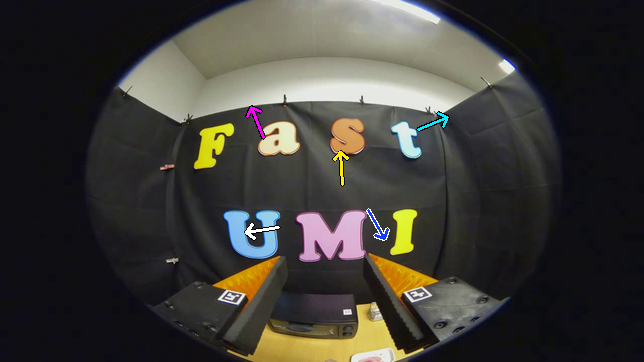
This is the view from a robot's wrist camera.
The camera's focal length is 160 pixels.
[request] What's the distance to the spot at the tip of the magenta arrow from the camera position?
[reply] It's roughly 85.9 cm from the lens.
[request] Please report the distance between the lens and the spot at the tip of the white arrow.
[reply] 74.3 cm, roughly.
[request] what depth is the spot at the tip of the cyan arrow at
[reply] 84.8 cm, roughly.
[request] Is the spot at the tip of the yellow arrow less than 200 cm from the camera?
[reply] Yes
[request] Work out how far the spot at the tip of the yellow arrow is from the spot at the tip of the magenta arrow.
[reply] I'd say 67.7 cm.
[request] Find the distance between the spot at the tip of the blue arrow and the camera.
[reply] The spot at the tip of the blue arrow sits about 76.1 cm away.
